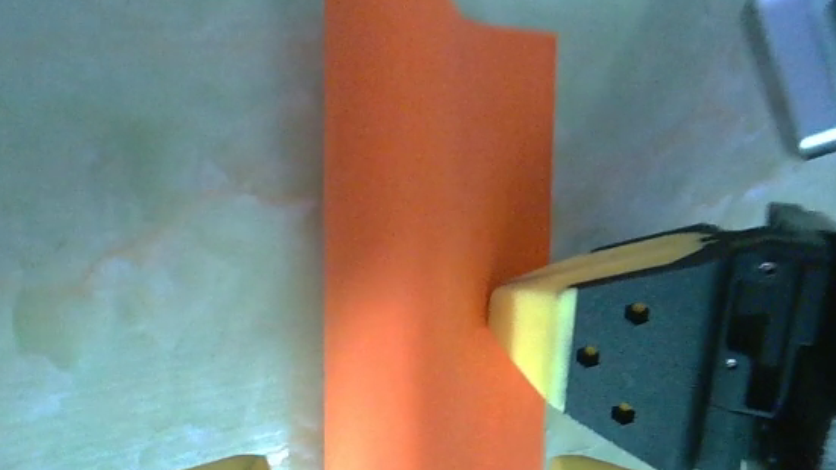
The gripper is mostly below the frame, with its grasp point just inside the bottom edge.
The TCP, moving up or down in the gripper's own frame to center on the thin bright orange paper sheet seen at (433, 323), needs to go 2.6 centimeters down.
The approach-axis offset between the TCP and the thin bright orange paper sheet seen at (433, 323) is 7.1 centimeters.
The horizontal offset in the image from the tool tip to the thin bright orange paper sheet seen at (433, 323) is 0.7 centimeters to the right.
